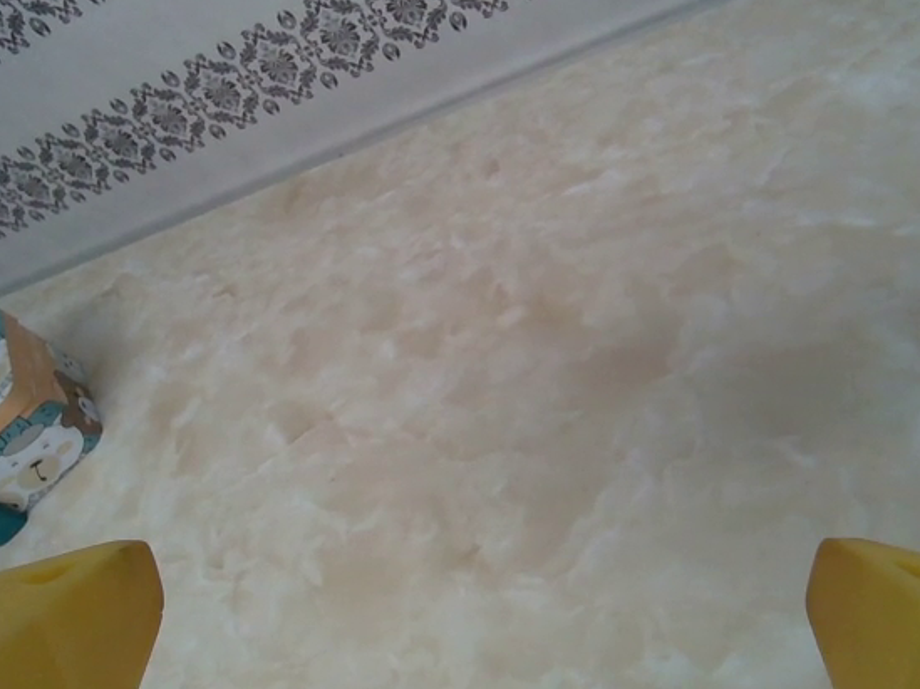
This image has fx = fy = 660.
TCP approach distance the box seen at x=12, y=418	285 mm
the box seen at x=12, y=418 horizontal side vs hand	Left
